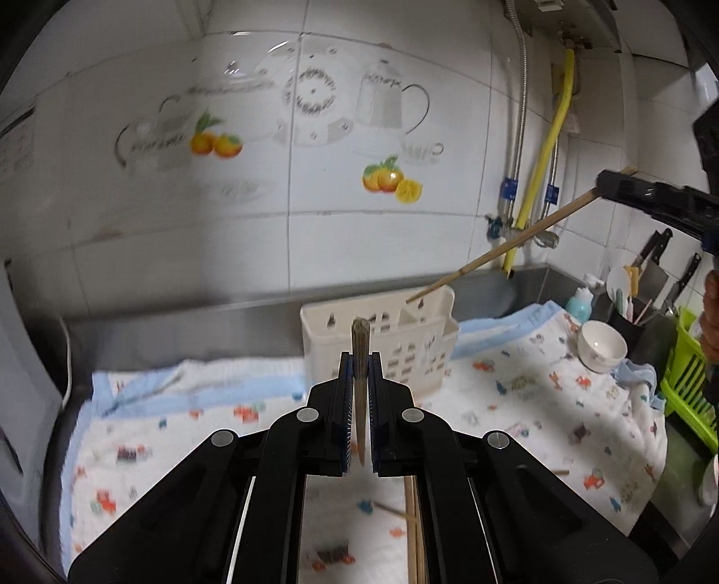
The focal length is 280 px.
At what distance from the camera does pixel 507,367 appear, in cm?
42.5 centimeters.
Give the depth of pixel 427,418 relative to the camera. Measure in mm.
75 millimeters.
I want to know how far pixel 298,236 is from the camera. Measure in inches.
14.0 inches.
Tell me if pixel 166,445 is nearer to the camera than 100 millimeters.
No.
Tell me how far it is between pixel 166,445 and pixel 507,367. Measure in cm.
52.9 centimeters.
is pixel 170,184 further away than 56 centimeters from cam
No.
